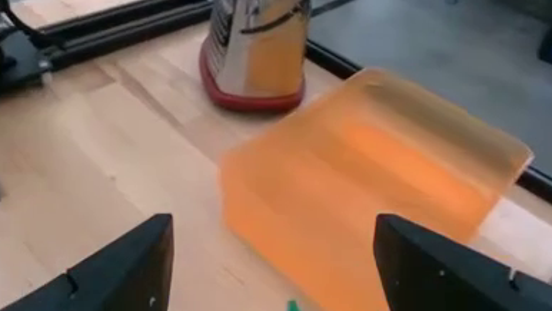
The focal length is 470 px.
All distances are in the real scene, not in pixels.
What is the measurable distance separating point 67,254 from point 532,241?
42.5 cm

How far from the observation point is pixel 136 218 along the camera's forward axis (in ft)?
1.313

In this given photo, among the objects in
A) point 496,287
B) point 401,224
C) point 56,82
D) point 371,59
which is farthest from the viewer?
point 371,59

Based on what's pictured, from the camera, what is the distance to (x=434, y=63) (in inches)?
98.30

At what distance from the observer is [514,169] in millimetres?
443

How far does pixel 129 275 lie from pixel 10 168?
0.414m

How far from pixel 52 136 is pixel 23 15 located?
263 millimetres

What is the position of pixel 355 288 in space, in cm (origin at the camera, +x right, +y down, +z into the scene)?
(6.3, 10.7, 38.1)

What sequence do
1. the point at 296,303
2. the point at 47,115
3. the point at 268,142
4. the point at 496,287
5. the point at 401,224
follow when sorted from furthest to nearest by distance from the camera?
the point at 47,115
the point at 268,142
the point at 296,303
the point at 401,224
the point at 496,287

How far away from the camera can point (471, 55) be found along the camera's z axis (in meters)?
2.632

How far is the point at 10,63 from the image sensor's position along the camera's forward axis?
49.3cm

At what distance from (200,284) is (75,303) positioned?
316 millimetres

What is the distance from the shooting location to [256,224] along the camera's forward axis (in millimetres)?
386

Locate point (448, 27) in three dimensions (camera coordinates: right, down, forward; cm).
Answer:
(101.8, -75.9, 285.2)

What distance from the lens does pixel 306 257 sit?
0.366 metres

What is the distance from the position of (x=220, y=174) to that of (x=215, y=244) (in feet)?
0.202

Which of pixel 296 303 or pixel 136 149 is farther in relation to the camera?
pixel 136 149

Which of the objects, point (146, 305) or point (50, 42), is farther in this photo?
point (50, 42)

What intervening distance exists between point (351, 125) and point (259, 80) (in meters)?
0.117

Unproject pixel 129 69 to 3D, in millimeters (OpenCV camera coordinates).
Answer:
(-182, -106, 561)

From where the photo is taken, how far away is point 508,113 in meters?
2.258

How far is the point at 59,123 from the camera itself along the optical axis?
470mm

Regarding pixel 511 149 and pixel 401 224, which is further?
pixel 511 149
